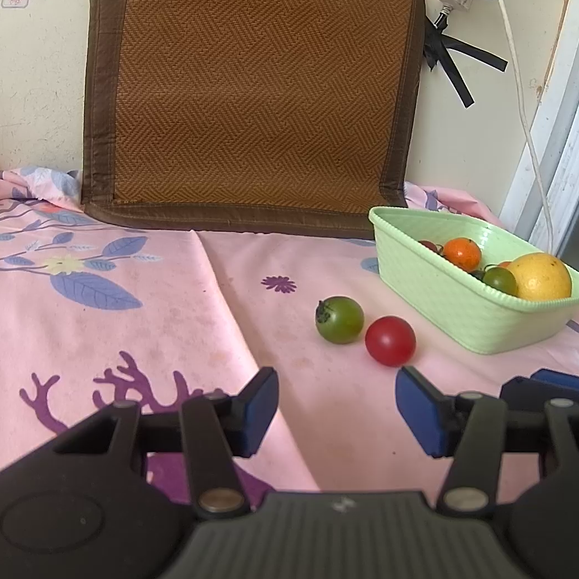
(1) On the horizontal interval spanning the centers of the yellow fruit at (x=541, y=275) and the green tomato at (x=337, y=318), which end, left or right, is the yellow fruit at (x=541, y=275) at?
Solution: right
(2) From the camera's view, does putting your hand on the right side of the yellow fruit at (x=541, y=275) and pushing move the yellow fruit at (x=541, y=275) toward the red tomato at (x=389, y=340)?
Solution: yes
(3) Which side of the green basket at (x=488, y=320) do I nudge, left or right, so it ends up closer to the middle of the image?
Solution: right
